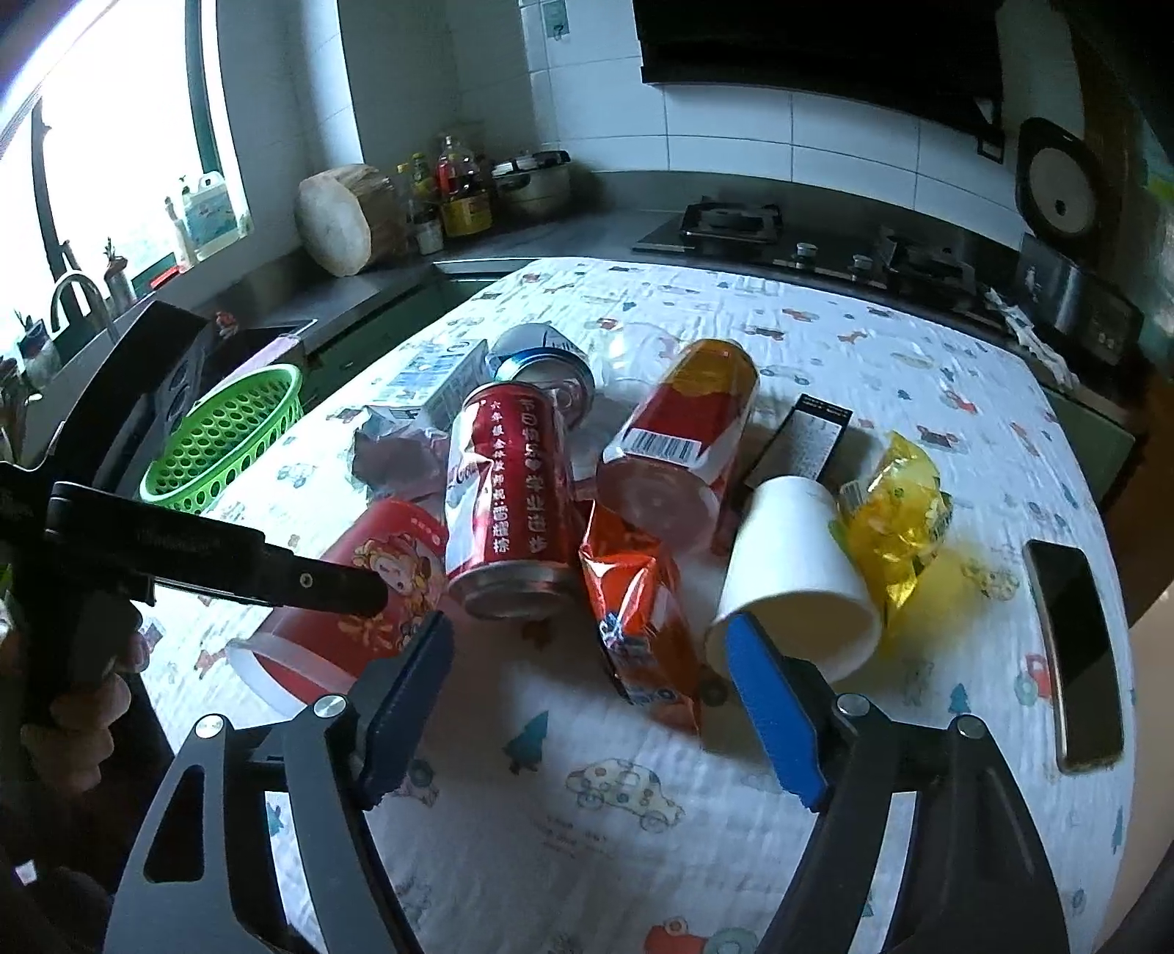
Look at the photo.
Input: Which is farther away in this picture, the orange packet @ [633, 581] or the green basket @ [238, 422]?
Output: The green basket.
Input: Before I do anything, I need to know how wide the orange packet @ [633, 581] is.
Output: 3.0 cm.
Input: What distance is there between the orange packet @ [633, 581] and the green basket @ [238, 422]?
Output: 67.2 cm.
